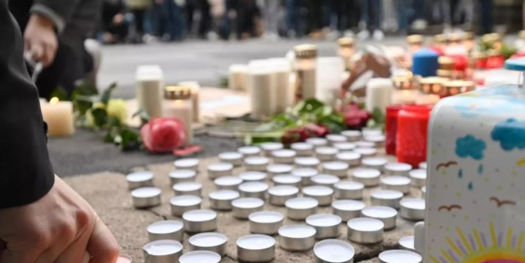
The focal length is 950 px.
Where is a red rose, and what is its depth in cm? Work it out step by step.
Pixel: (163, 134)
Endpoints: (140, 137), (185, 131)
Span in pixels = sqrt((185 - 140)**2 + (137 - 131)**2) = 45 px
True span ~ 7.1 cm
Depth = focal length * true span / span in pixels = 950 * 7.1 / 45 = 149.9 cm
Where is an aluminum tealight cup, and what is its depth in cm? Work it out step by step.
Pixel: (209, 242)
Endpoints: (188, 241), (226, 244)
Span in pixels = sqrt((226 - 188)**2 + (244 - 241)**2) = 38 px
True span ~ 4.4 cm
Depth = focal length * true span / span in pixels = 950 * 4.4 / 38 = 110.0 cm
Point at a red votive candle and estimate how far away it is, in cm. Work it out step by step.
Pixel: (412, 134)
Endpoints: (409, 163), (415, 105)
Span in pixels = sqrt((415 - 409)**2 + (163 - 105)**2) = 58 px
True span ~ 8.4 cm
Depth = focal length * true span / span in pixels = 950 * 8.4 / 58 = 137.6 cm
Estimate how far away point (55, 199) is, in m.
0.923
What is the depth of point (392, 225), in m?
1.166
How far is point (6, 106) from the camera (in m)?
0.903
